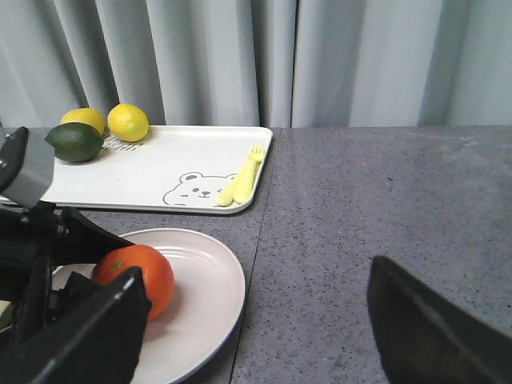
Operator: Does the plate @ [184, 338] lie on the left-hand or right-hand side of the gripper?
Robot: left
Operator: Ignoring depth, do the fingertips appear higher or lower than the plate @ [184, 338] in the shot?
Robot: higher
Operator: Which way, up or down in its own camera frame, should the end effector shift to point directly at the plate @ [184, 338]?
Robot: down
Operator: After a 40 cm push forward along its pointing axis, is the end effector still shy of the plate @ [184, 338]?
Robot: no
